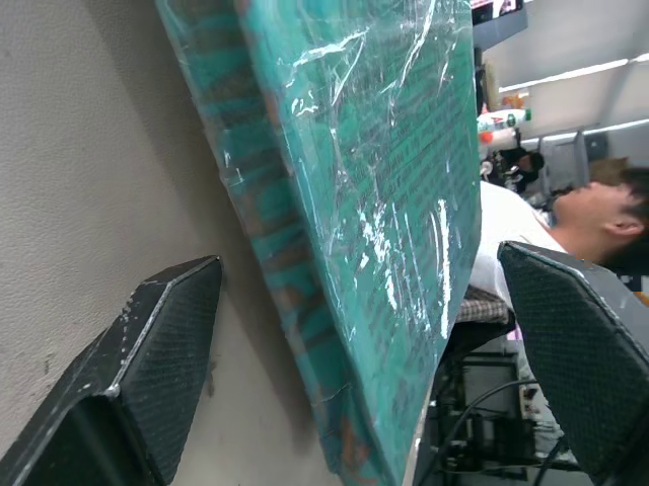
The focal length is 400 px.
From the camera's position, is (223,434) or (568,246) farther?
(568,246)

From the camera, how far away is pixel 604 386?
64mm

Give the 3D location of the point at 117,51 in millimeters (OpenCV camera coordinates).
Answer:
(-45, -42, 85)

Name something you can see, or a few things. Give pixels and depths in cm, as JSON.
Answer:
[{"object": "person", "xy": [598, 203], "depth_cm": 84.7}, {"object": "book", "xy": [385, 182], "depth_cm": 11.6}]

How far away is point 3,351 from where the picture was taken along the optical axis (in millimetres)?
65

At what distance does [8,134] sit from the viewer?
0.07 meters

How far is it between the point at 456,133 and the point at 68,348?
188 millimetres

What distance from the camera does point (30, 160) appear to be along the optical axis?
0.231 ft

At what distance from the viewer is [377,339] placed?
110 millimetres

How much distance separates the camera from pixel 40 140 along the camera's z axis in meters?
0.07

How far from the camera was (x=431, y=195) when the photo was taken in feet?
0.53

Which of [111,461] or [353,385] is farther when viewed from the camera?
[353,385]

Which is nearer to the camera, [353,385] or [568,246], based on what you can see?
[353,385]

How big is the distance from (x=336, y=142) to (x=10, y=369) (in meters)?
0.07

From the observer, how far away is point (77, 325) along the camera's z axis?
0.07 m

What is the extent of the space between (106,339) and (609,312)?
0.08 m

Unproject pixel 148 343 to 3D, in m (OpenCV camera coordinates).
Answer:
(-0.028, 0.016, 0.064)

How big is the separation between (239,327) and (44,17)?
0.08 meters
